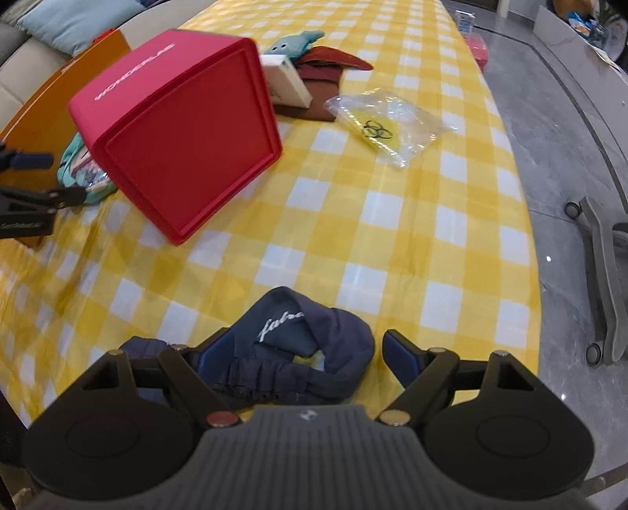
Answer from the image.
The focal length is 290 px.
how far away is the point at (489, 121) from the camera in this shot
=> roughly 24.2 cm
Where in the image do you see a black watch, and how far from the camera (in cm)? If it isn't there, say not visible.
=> not visible
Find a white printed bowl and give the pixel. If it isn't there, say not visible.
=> not visible
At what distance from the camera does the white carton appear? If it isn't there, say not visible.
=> roughly 21.7 cm
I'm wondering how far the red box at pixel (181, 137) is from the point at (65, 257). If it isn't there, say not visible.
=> roughly 20.5 cm
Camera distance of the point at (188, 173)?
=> roughly 18.2 cm
